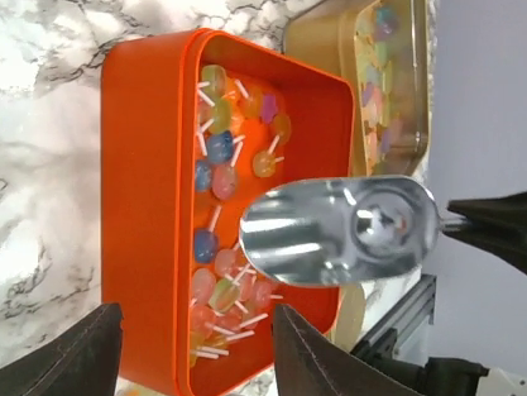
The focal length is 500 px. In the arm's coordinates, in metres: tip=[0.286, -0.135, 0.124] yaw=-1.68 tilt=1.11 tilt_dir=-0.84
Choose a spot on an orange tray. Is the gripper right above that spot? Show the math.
Orange tray: at (154, 209)
Spot straight below the gripper: (2, 275)
Gap right in the image: about 0.055 m
Gap up in the image: about 0.027 m
Image right, in the arm's axes = (cos(yaw), sin(yaw)) = (cos(-1.68), sin(-1.68)) = (-0.109, -0.994)
Image up, in the arm's axes = (-sin(yaw), cos(yaw)) = (0.994, -0.109)
Move = gap right * image right + gap up * image up = 0.055 * (-0.109, -0.994) + 0.027 * (0.994, -0.109) = (0.021, -0.058) m
New position = tip + move = (0.286, -0.135) + (0.021, -0.058) = (0.307, -0.193) m
Distance to move = sqrt(0.021^2 + (-0.058)^2) = 0.062 m
Lined up (within 0.02 m)? 0.062 >= 0.02, so no
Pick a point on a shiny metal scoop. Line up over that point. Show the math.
Shiny metal scoop: at (325, 232)
Spot straight below the gripper: (2, 275)
Gap right in the image: about 0.131 m
Gap up in the image: about 0.013 m
Image right, in the arm's axes = (cos(yaw), sin(yaw)) = (cos(-1.68), sin(-1.68)) = (-0.109, -0.994)
Image up, in the arm's axes = (-sin(yaw), cos(yaw)) = (0.994, -0.109)
Move = gap right * image right + gap up * image up = 0.131 * (-0.109, -0.994) + 0.013 * (0.994, -0.109) = (-0.001, -0.132) m
New position = tip + move = (0.286, -0.135) + (-0.001, -0.132) = (0.285, -0.267) m
Distance to move = sqrt((-0.001)^2 + (-0.132)^2) = 0.132 m
Lined up before the move (within 0.02 m)? 0.132 >= 0.02, so no
